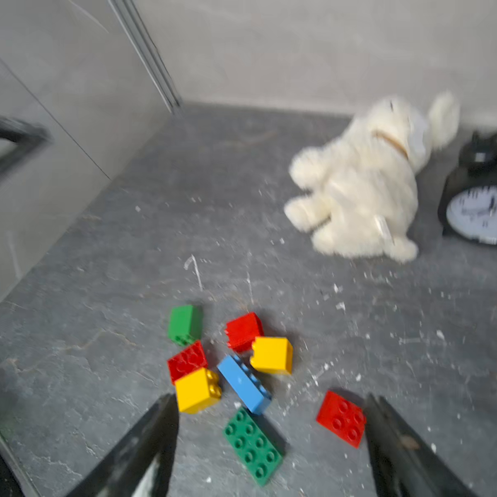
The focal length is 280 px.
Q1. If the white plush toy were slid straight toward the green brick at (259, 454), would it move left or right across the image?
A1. Left

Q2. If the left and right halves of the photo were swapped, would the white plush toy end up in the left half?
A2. Yes

